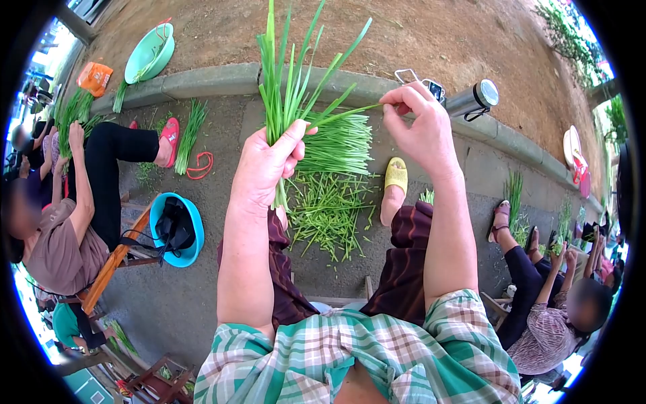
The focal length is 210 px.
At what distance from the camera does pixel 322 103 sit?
77.2 centimetres

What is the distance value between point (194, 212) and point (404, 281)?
0.756 metres

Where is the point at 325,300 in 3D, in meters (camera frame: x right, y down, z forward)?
(0.023, 0.409, 0.710)

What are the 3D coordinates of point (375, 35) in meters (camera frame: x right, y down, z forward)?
(0.245, -0.686, 0.688)

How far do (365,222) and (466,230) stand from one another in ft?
1.852

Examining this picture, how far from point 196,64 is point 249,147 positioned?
822 mm

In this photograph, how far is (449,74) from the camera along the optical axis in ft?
2.276

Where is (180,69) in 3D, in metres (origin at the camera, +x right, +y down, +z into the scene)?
(-0.652, -0.577, 0.676)

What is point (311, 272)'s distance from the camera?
80.8cm

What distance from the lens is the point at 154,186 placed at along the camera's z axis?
81.8 centimetres

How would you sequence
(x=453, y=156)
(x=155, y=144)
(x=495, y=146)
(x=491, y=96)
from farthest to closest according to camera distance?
(x=495, y=146) > (x=155, y=144) > (x=491, y=96) > (x=453, y=156)

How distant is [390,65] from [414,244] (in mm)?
697

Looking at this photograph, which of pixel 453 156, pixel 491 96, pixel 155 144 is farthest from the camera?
pixel 155 144

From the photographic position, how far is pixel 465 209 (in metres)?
0.230

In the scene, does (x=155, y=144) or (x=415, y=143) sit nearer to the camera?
(x=415, y=143)

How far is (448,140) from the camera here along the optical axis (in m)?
0.220

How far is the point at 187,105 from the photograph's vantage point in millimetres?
786

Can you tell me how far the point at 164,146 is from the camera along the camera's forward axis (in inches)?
28.42

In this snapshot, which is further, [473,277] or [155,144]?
[155,144]

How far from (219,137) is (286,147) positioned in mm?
694

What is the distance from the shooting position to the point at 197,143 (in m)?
0.795

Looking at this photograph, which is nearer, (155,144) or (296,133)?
(296,133)

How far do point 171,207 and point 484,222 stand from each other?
1.470 meters
